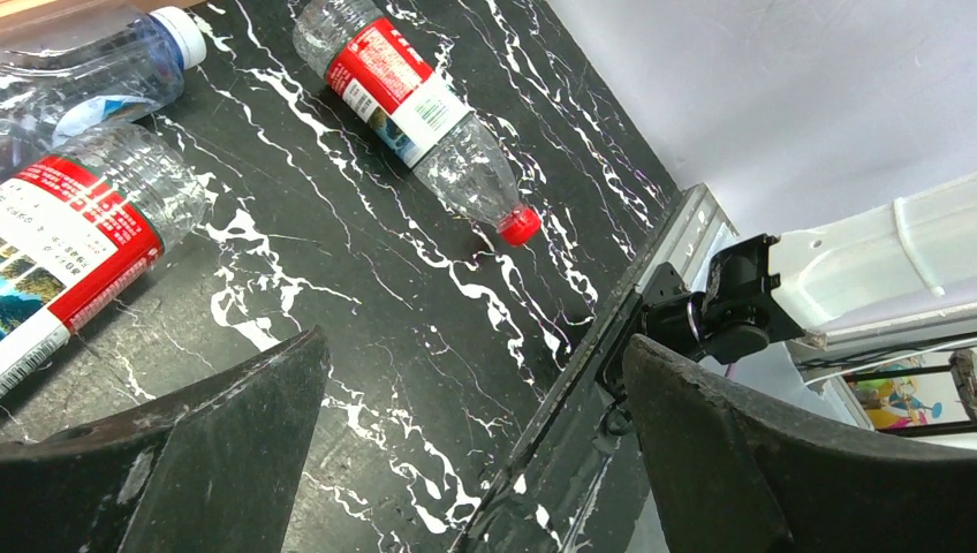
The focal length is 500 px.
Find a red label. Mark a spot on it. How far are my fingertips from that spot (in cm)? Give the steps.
Where the fingertips would meet: at (472, 344), depth ≈ 14.9 cm
Red label: at (378, 60), depth ≈ 33.8 cm
Ahead = object depth - fingertip depth = 33.8 - 14.9 = 18.9 cm
Right of the fingertips ≈ -6.7 cm
Down from the fingertips ≈ -16.9 cm
Straight-line distance = √(ahead² + right² + down²) = √(18.9² + (-6.7)² + (-16.9)²) = 26.2 cm
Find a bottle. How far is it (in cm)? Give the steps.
Location: (350, 45)
Opposite edges: (392, 146), (449, 91)
Size in pixels = √((449 - 392)² + (146 - 91)²) = 79 px
Actual size ≈ 5.7 cm
Distance = focal length · actual size / size in pixels = 500 · 5.7 / 79 = 36.1 cm
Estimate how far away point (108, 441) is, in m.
0.069
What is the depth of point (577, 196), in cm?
52.0
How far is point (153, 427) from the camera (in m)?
0.077
